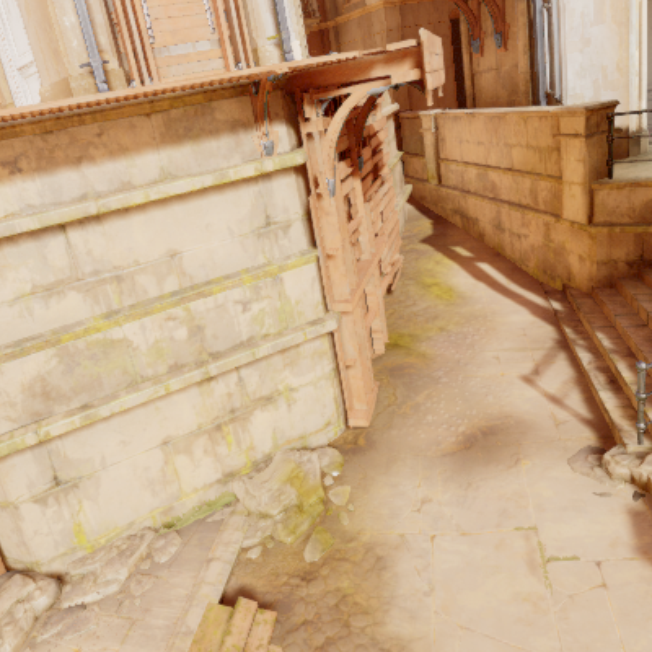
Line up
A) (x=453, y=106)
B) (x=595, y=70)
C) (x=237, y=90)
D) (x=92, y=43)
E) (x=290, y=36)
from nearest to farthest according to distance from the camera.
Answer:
(x=237, y=90), (x=92, y=43), (x=290, y=36), (x=595, y=70), (x=453, y=106)

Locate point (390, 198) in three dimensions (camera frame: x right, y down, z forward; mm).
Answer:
(1289, -2674, 10602)

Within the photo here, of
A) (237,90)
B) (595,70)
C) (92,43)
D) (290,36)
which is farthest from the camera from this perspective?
(595,70)

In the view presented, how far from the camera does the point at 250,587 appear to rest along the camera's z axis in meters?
6.10

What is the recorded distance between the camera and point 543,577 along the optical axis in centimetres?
564

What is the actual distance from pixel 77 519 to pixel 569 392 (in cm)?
639

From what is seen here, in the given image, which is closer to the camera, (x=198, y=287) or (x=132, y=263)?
(x=132, y=263)

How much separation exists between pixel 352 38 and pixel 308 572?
58.1 ft

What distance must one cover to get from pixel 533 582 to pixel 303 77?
5.80 metres

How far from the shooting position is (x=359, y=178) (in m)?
7.74

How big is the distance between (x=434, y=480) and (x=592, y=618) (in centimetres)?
203

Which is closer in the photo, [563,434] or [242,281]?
[242,281]

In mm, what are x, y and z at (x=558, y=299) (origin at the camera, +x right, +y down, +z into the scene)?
(4041, -555, 9652)

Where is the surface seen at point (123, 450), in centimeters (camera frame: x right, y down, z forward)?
(-239, 141, 614)

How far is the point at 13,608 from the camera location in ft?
18.6

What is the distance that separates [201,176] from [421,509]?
181 inches

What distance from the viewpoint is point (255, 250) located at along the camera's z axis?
625cm

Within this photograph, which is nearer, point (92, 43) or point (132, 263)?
point (132, 263)

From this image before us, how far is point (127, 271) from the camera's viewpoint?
558cm

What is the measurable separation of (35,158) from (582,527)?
666 cm

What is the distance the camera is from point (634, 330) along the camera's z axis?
25.1 feet

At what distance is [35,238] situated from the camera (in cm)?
501

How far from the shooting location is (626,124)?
9276 millimetres
